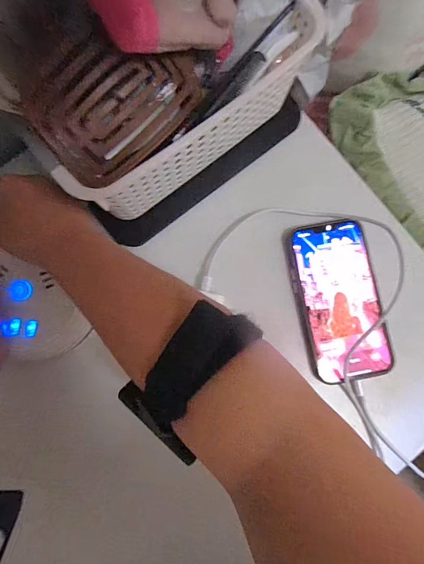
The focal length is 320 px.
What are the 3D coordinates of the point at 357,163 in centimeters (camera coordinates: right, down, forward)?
(19.3, -15.8, 42.6)

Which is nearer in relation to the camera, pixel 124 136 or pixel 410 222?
pixel 124 136

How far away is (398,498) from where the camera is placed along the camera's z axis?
132mm

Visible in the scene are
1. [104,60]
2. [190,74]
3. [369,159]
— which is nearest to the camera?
[104,60]

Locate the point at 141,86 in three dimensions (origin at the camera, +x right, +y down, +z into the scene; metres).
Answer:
(-0.050, -0.138, 0.226)

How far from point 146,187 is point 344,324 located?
0.761 feet

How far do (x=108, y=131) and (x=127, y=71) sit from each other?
0.04m

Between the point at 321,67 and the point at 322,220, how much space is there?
0.757 ft

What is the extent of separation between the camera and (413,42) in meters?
0.39

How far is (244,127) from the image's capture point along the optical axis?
1.017ft

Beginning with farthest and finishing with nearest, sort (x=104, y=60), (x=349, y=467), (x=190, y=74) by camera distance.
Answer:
(x=190, y=74)
(x=104, y=60)
(x=349, y=467)

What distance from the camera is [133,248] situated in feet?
1.09

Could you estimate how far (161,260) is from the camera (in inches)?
13.69

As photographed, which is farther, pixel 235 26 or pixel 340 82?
pixel 340 82

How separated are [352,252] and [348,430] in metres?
0.22

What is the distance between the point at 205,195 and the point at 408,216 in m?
0.28

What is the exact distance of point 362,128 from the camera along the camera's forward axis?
0.41 meters

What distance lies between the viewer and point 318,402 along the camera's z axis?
0.15 meters

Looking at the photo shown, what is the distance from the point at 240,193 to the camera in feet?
1.15

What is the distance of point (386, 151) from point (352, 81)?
0.344ft

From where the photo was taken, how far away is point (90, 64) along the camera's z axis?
0.696 ft

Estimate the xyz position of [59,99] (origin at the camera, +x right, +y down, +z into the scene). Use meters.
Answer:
(-0.102, -0.122, 0.215)

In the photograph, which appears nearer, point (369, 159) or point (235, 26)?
point (235, 26)
